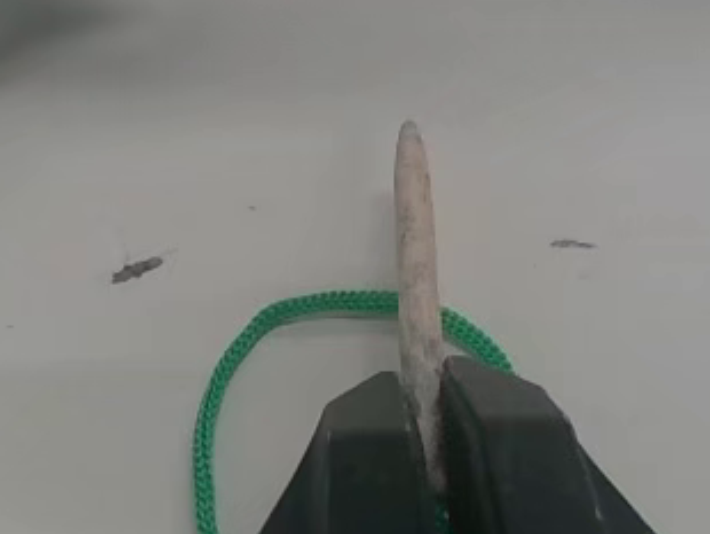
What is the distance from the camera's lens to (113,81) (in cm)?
14.9

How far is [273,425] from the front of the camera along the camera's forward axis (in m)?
0.111

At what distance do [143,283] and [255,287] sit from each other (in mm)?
16

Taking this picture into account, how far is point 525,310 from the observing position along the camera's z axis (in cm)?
11.7

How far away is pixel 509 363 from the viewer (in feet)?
0.369

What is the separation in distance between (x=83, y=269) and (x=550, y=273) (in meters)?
0.065

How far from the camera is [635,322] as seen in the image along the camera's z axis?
0.116 metres

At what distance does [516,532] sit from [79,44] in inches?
4.76

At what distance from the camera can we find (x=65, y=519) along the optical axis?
0.107m

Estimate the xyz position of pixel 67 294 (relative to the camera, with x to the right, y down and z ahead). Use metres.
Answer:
(-0.040, 0.004, 0.127)

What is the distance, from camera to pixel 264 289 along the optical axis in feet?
0.402

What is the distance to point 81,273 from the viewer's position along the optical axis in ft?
0.422

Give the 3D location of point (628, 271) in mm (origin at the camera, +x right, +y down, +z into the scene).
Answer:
(36, 1, 120)

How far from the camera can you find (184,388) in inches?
4.54

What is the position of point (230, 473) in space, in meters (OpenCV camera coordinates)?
(-0.015, 0.025, 0.108)

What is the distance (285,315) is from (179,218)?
0.080 feet
